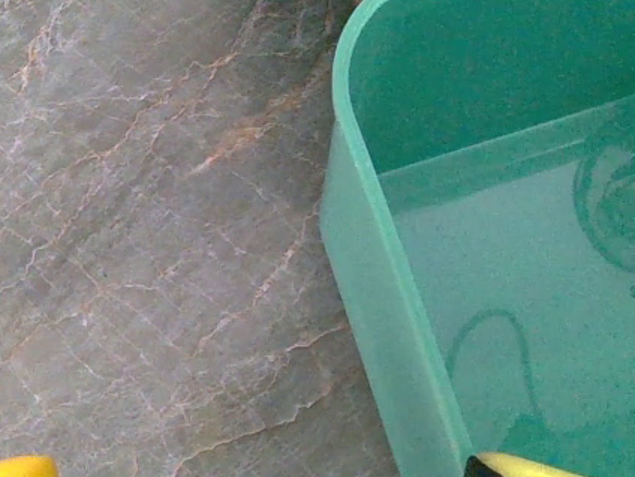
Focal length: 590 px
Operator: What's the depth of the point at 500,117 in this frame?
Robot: 217 millimeters.
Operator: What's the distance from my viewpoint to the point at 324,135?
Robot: 236 millimeters.
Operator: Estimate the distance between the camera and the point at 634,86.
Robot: 231 millimeters.
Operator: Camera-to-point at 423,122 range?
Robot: 199 millimeters.
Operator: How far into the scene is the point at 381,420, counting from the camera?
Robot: 218 millimeters.
